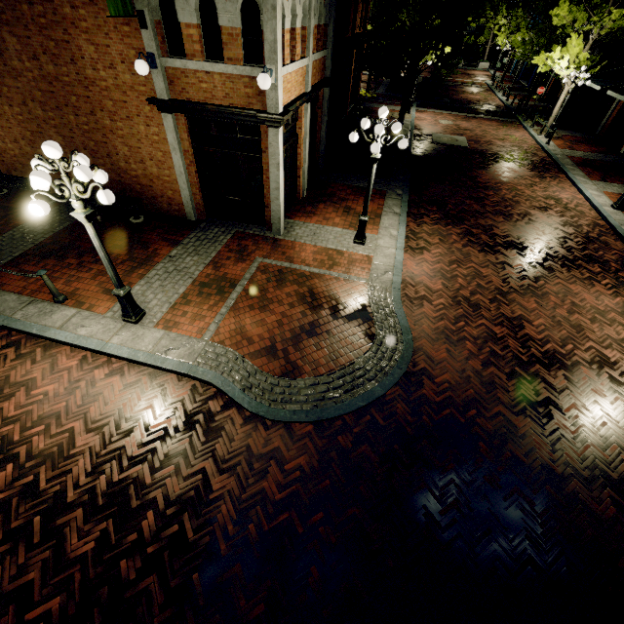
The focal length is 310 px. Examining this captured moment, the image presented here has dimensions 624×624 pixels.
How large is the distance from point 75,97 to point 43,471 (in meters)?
9.60

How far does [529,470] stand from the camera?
536 centimetres

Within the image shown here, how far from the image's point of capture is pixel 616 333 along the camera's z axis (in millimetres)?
7863

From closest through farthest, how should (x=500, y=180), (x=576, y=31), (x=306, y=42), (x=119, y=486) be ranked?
1. (x=119, y=486)
2. (x=306, y=42)
3. (x=500, y=180)
4. (x=576, y=31)

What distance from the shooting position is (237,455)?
528 centimetres

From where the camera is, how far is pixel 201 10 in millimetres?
6926

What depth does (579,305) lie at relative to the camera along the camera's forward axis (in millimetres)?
8570

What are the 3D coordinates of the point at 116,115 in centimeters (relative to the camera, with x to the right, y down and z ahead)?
(-549, -552, 877)

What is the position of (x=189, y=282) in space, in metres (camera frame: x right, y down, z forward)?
(-3.20, -0.78, 8.16)

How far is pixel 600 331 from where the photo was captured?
7.88 metres

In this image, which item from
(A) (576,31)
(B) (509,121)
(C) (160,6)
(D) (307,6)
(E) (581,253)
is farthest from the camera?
(B) (509,121)

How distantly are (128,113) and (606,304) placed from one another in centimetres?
1430

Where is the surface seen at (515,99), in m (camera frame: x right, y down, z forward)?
(18.91, -19.72, 29.02)

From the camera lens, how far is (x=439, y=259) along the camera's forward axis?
9789mm

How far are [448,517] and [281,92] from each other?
9.31 meters

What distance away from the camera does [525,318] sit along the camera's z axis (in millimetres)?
8086

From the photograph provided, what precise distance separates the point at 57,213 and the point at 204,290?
21.8 ft

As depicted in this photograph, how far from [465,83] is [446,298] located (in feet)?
130

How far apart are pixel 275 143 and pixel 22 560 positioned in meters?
9.14

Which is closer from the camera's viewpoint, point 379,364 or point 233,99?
point 379,364

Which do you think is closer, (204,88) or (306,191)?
(204,88)

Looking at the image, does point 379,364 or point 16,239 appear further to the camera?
point 16,239

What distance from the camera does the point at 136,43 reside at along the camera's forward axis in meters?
7.45
